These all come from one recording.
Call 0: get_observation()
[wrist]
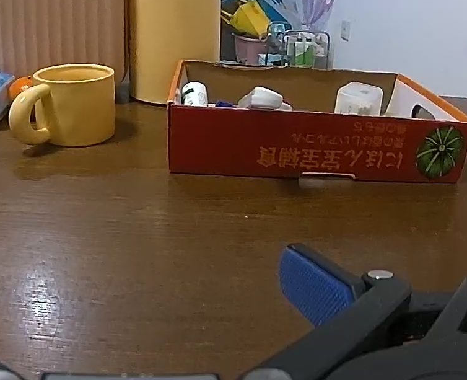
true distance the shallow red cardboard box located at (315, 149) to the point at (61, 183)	0.248m
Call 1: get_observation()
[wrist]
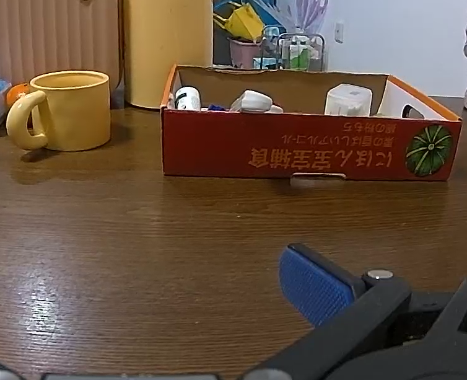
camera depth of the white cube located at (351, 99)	0.474m
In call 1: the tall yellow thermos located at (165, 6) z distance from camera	0.618m
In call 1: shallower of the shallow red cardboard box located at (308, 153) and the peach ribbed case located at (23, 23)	The shallow red cardboard box
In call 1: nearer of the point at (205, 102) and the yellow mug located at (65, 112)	The yellow mug located at (65, 112)
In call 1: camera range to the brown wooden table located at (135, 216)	0.393m
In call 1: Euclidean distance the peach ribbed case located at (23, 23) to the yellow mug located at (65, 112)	0.209m
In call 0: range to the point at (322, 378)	0.071m
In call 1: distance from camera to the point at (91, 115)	0.505m
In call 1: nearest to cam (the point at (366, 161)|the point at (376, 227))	The point at (376, 227)
